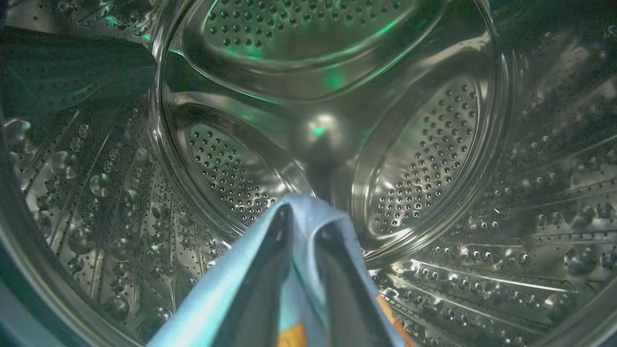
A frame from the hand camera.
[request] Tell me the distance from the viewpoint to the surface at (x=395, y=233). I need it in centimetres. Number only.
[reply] 35.8
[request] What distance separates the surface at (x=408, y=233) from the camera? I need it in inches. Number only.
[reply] 13.9
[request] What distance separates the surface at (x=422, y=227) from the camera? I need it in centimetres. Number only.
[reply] 34.4
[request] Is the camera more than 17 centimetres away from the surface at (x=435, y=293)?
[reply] yes
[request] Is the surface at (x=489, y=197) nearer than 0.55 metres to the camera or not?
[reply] yes
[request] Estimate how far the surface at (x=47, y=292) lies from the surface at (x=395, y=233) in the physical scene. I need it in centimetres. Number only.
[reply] 36.6
